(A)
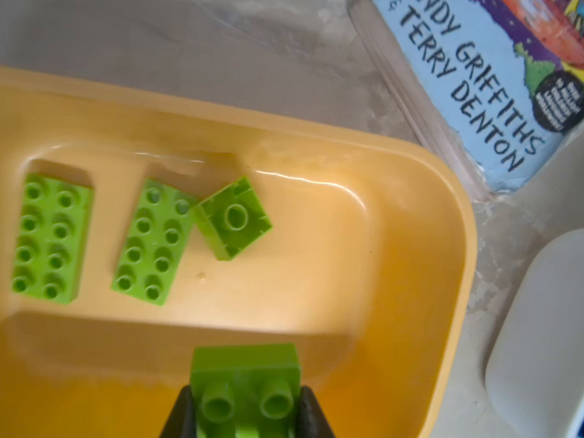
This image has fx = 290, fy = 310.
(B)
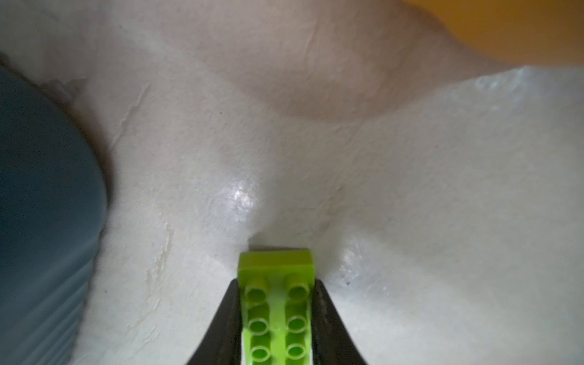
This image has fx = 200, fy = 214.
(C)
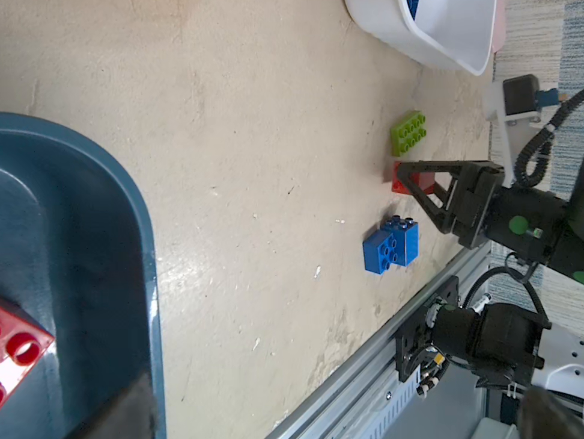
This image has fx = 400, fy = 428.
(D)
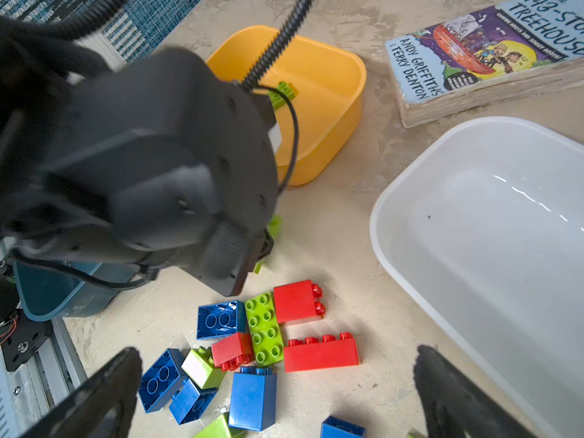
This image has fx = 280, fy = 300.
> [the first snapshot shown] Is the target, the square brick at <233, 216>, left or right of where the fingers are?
left
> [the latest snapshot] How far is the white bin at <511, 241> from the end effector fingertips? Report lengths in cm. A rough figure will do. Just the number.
27
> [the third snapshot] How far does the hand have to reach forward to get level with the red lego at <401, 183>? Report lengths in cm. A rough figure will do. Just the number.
33
